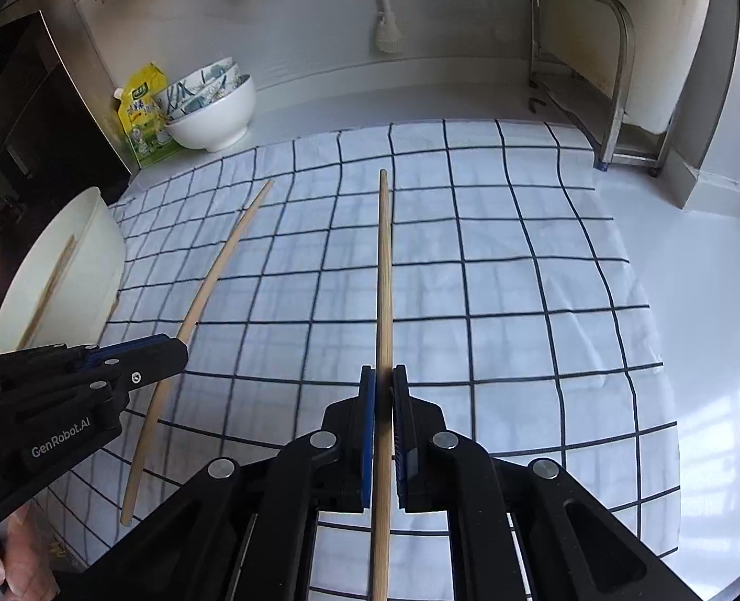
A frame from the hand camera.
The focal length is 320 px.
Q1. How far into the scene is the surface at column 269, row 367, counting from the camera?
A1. It's roughly 185mm from the lens.

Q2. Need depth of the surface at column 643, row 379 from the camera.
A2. I'd say 129mm.

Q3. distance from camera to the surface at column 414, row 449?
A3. About 76mm.

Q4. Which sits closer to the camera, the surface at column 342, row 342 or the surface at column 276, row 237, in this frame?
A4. The closer one is the surface at column 342, row 342.

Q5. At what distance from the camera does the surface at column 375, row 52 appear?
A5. Roughly 344mm from the viewpoint.

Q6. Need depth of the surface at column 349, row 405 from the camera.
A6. About 95mm.

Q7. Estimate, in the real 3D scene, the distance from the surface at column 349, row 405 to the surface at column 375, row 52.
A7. Around 447mm, point to point.

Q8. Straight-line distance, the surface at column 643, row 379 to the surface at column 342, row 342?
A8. They're about 181mm apart.

